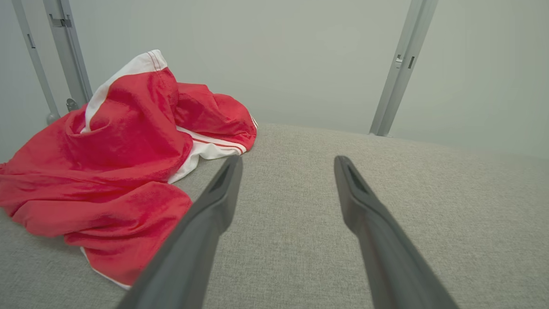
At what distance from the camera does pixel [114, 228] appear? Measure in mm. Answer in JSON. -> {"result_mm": 191}
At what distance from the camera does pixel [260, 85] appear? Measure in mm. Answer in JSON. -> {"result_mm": 731}
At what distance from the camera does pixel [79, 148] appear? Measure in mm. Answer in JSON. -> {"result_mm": 266}
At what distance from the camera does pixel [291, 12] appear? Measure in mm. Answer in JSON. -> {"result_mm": 619}
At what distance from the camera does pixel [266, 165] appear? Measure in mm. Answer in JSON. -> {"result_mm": 330}
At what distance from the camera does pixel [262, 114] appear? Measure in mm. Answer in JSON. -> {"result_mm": 783}
